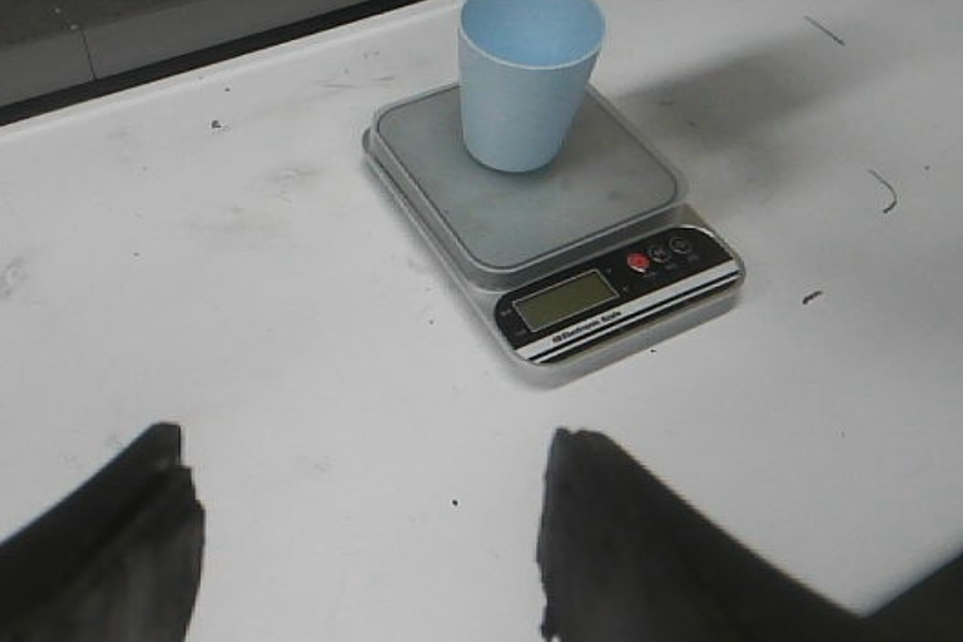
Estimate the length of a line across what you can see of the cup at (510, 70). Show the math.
Real size ≈ 6.6 cm
Opposite edges: (459, 53), (582, 94)
Size in the image = √((582 − 459)² + (94 − 53)²) = 130 px
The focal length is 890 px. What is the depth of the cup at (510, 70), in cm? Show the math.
Distance = focal length × real size ÷ size in the image = 890 × 6.6 ÷ 130 = 45.2 cm
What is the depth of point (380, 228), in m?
0.525
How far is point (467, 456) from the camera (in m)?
0.431
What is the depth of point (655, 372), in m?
0.463
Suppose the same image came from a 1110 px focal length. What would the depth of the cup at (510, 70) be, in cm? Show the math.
Distance = focal length × real size ÷ size in the image = 1110 × 6.6 ÷ 130 = 56.4 cm
